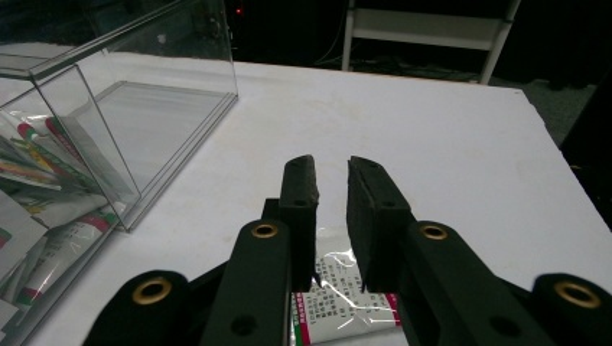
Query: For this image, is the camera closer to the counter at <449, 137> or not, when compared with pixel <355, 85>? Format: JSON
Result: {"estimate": true}
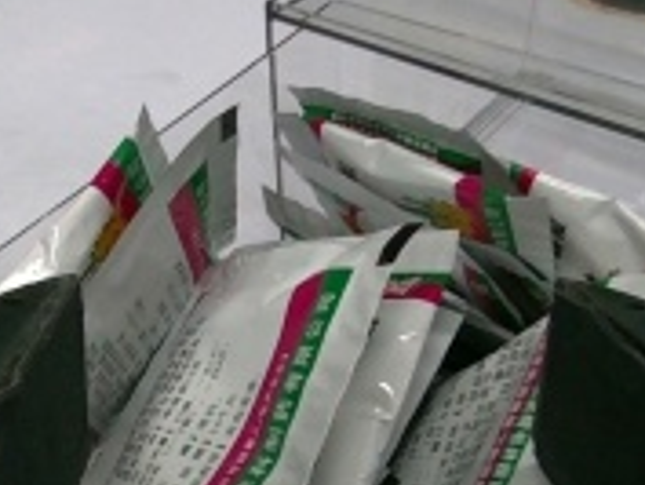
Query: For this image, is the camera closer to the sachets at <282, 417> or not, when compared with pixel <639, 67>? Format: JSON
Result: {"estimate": true}
